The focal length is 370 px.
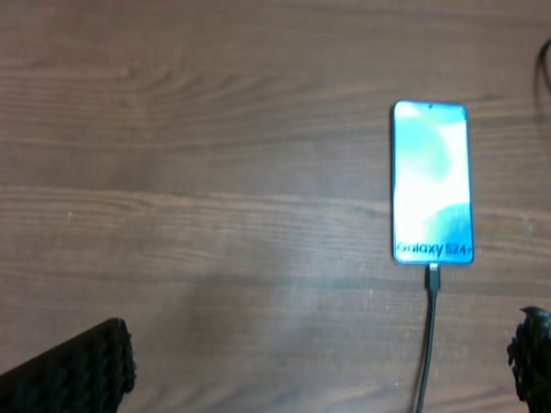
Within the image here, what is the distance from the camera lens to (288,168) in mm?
349

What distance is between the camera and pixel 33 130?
35.9 centimetres

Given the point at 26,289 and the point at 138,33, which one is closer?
the point at 26,289

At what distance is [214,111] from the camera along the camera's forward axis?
1.184ft

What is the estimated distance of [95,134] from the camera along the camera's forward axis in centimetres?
35.8

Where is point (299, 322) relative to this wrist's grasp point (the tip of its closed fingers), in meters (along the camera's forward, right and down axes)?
(0.228, 0.012, 0.067)

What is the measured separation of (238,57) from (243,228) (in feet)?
0.557

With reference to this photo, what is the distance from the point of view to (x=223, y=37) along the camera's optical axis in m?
0.377

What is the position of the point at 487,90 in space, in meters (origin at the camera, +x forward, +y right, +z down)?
(0.364, 0.219, -0.121)

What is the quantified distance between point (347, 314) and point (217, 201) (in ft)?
0.504

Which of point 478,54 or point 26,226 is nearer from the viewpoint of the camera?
point 26,226

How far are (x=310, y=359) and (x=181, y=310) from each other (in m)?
0.118

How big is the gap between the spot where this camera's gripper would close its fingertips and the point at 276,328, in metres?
0.239

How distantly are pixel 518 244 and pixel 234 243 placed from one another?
0.266 meters

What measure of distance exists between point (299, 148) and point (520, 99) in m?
0.238

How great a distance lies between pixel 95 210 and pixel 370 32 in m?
0.316

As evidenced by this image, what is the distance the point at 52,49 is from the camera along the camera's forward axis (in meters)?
0.375

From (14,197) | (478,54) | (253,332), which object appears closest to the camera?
(253,332)

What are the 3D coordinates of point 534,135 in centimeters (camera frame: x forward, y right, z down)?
(35.4, 26.4, -7.2)

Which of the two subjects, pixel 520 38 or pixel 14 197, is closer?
pixel 14 197

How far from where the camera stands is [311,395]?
0.312 metres

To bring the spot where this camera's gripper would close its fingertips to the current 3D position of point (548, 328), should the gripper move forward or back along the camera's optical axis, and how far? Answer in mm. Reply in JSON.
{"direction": "back", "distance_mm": 19}

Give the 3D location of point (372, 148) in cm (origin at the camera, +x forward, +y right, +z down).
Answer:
(35.3, 9.4, -5.6)

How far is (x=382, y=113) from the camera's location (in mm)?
360

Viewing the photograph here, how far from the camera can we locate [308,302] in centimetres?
32.6

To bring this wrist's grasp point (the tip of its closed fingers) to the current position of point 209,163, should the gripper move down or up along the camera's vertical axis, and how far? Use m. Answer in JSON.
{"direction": "up", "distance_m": 0.074}

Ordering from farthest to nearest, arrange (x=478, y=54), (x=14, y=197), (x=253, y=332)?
(x=478, y=54) → (x=14, y=197) → (x=253, y=332)
